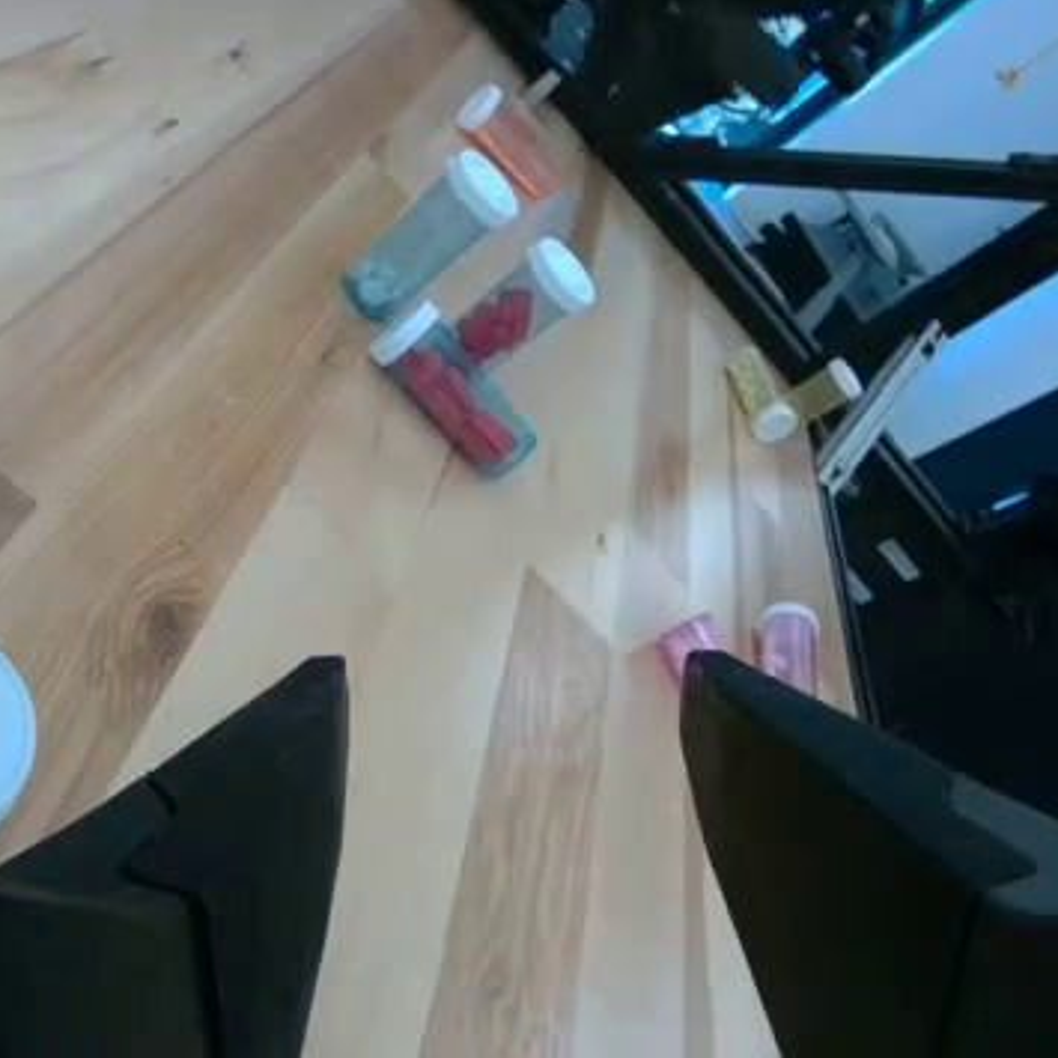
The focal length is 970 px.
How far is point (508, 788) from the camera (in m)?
0.268
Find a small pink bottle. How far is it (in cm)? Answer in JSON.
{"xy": [785, 627], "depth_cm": 43.3}
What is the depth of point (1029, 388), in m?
0.823
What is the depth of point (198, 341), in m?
0.268
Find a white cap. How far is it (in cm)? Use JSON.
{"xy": [481, 183], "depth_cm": 30.6}
